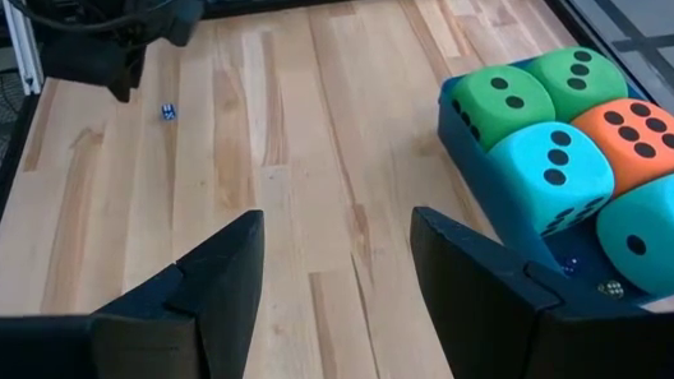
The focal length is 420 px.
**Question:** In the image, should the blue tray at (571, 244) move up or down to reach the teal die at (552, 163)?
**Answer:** up

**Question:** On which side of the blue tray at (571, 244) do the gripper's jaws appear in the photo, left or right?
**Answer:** left

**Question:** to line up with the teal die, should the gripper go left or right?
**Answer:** right

